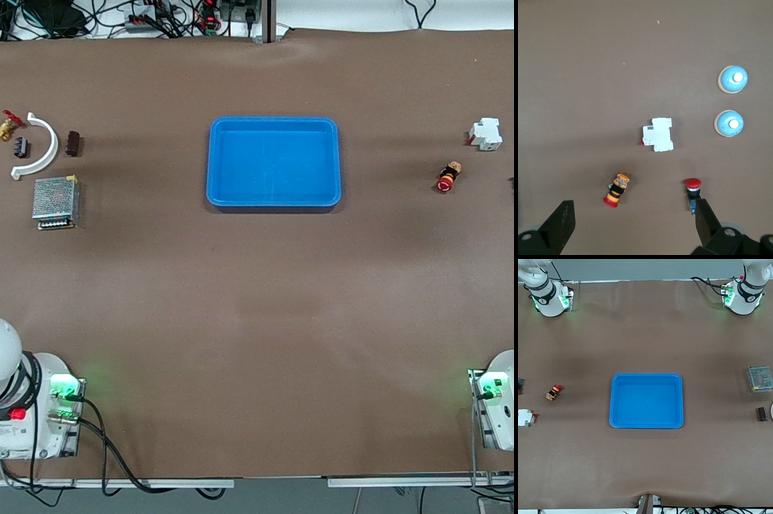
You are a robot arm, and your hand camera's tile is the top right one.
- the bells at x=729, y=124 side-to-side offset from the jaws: Right 7.8 inches.
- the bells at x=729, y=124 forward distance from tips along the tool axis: 11.9 inches.
